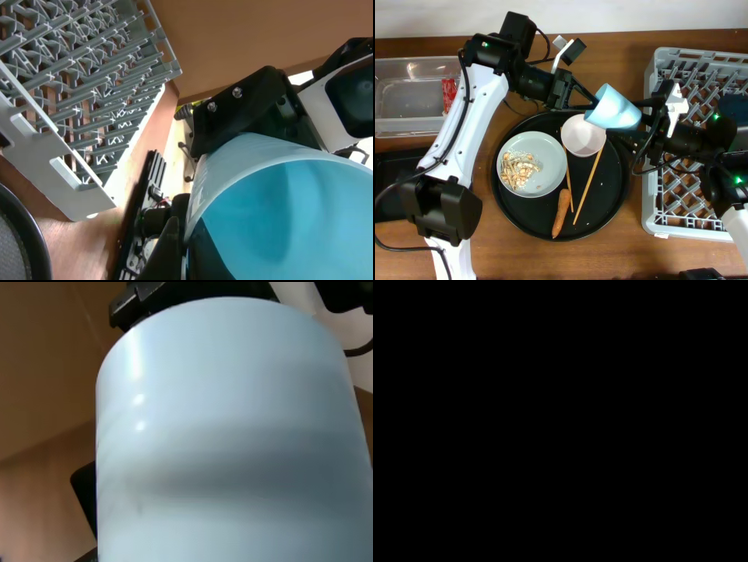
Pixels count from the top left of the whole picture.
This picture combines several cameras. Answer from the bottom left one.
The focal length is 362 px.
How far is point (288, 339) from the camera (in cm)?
8.3
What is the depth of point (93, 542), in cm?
58.4
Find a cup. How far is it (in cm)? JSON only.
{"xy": [240, 479], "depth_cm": 6.9}
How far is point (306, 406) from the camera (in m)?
0.077
